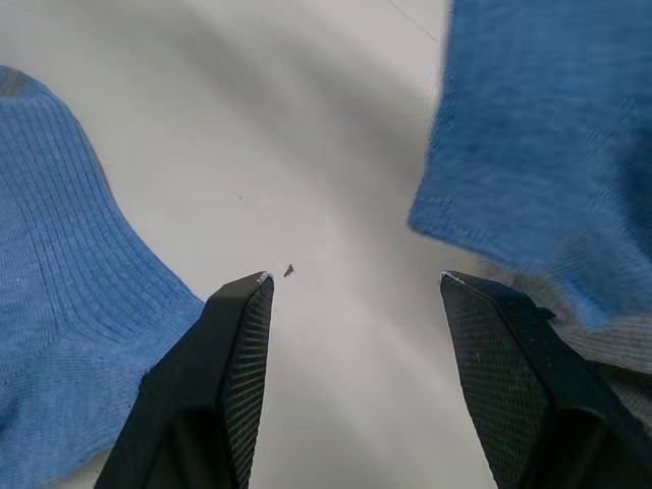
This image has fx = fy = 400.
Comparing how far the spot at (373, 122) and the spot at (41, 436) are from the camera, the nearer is the spot at (41, 436).
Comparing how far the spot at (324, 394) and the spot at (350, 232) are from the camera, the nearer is the spot at (324, 394).
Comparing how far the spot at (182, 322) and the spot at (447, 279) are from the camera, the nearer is the spot at (447, 279).
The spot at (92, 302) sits 144 millimeters from the camera.
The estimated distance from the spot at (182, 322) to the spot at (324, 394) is 59 millimeters.
